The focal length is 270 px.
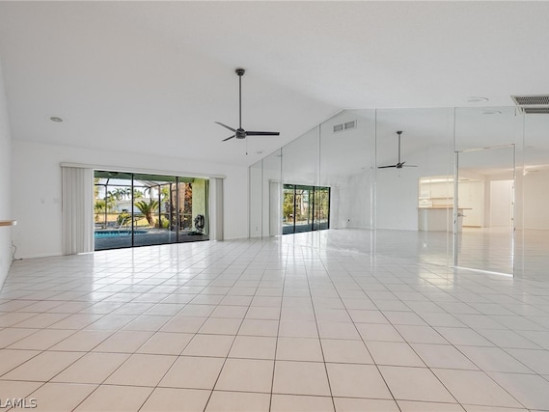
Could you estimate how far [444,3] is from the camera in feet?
8.54

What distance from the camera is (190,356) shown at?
223 centimetres

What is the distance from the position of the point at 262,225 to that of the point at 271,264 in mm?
4768

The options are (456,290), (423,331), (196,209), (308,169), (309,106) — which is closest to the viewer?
(423,331)

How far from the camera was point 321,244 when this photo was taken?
26.7 ft

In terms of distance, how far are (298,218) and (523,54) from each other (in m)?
8.50

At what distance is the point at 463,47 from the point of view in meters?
3.27

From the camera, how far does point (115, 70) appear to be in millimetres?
4297

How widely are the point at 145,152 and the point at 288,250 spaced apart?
16.0 feet

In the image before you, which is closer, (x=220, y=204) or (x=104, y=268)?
(x=104, y=268)

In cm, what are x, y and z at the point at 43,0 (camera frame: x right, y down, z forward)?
(-257, -229, 304)

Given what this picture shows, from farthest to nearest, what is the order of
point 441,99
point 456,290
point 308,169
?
point 308,169 > point 441,99 > point 456,290

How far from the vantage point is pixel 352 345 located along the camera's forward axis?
2409 mm

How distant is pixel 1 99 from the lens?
167 inches

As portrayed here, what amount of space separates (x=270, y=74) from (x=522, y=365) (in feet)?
16.0

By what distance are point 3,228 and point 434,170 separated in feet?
28.4

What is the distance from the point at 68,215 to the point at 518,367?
328 inches

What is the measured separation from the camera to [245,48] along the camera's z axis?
12.8ft

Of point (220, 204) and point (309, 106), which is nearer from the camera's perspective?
point (309, 106)

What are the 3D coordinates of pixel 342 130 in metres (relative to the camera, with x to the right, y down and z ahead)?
(1.88, -2.09, 7.51)

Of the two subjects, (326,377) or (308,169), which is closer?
(326,377)

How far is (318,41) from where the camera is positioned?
11.6 feet

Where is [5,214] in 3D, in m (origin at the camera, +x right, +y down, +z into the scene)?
(-4.65, 0.15, 4.72)
